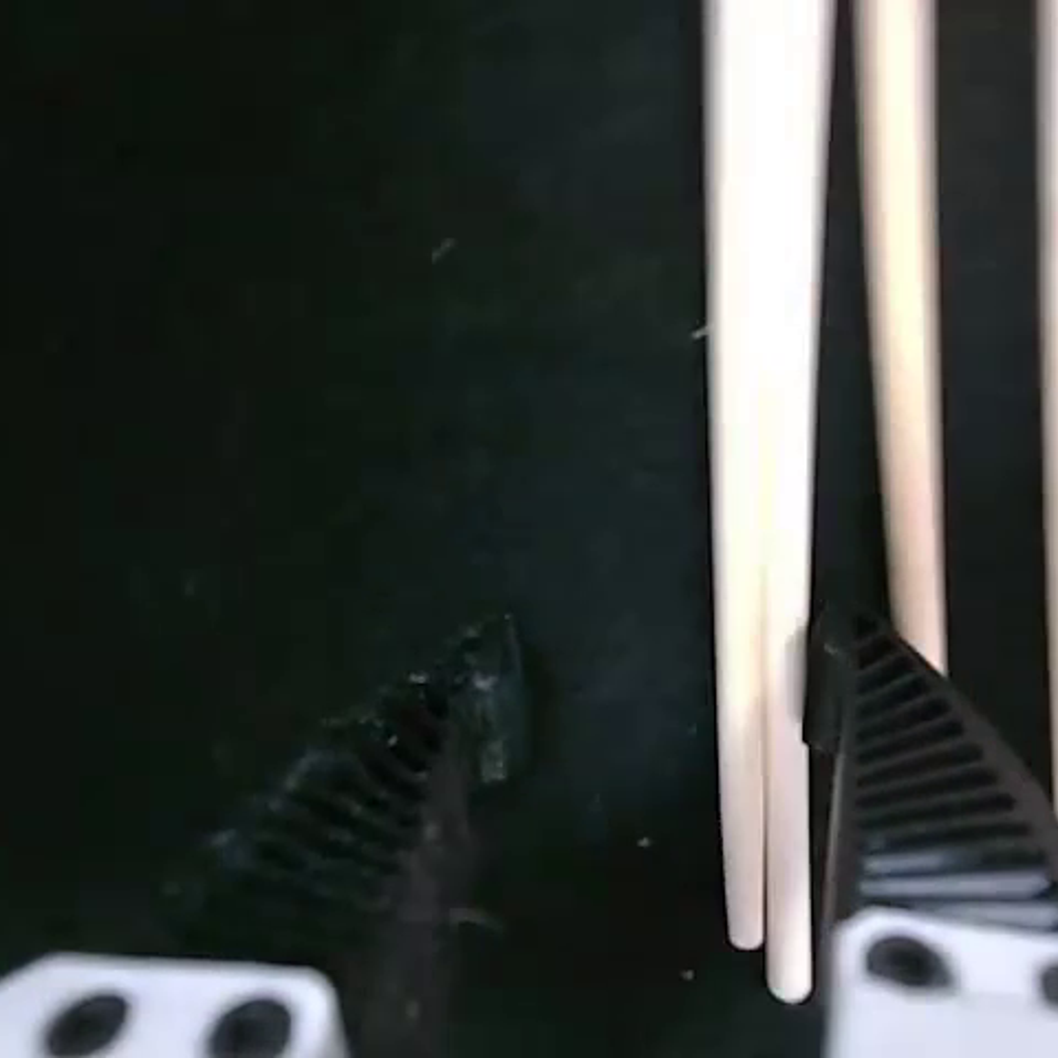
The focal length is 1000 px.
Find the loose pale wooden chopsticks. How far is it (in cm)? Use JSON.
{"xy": [768, 441], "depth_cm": 11.6}
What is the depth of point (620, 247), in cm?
10.9
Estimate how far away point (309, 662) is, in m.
0.119
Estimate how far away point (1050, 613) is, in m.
0.129
